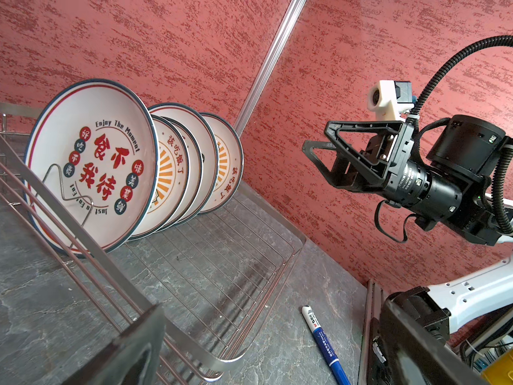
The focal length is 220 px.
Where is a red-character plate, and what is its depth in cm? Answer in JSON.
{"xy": [226, 137], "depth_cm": 44.3}
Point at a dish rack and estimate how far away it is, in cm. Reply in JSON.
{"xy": [215, 266], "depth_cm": 40.1}
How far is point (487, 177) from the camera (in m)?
0.263
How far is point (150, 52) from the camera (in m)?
0.520
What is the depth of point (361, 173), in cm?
23.6
